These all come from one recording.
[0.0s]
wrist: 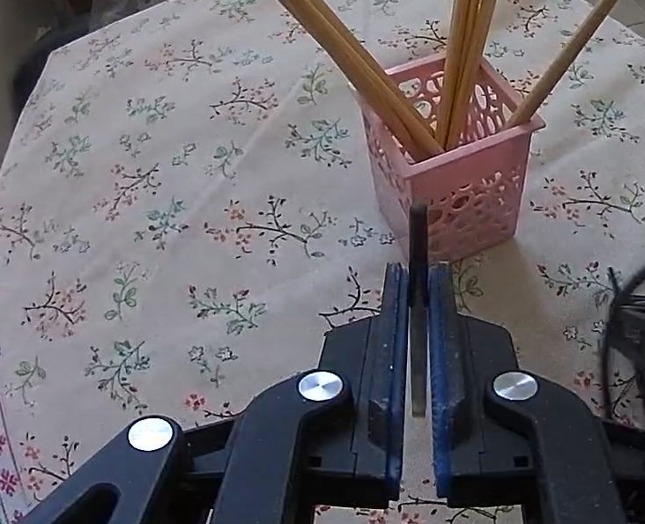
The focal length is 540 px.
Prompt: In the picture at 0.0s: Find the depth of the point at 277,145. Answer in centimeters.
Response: 40 cm

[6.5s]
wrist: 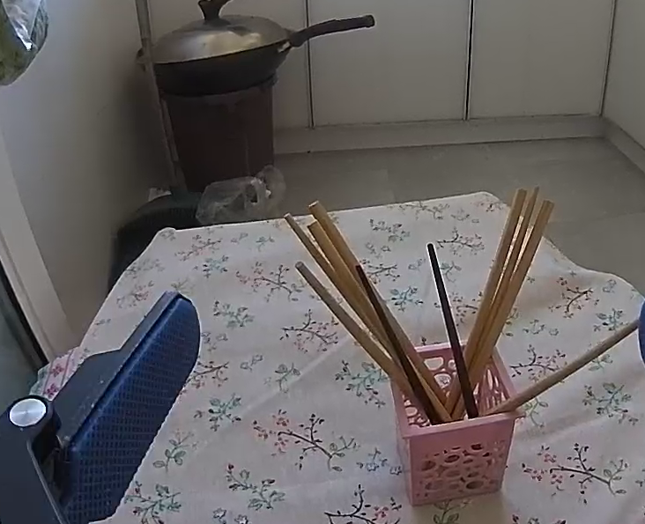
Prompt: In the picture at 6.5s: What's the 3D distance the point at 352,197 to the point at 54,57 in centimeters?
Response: 74 cm

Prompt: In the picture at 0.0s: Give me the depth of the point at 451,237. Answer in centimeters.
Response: 30 cm

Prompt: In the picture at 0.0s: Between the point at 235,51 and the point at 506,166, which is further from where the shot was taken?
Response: The point at 235,51

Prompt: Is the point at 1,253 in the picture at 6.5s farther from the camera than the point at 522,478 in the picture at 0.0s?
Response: Yes

